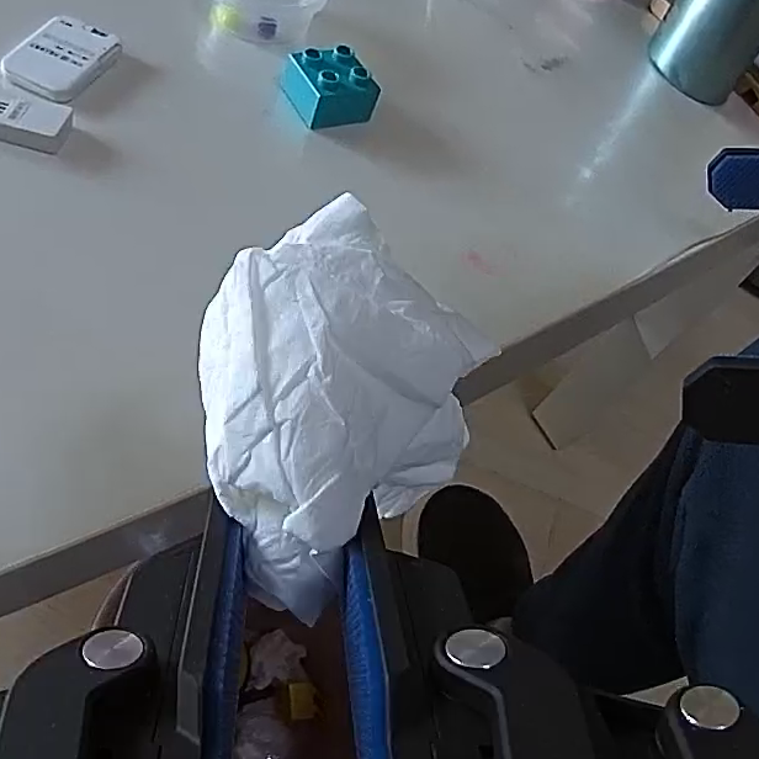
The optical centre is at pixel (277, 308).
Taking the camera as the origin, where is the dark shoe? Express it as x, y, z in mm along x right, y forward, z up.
(159, 676, -197)
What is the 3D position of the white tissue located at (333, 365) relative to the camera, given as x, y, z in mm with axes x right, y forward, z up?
(6, 108, -7)
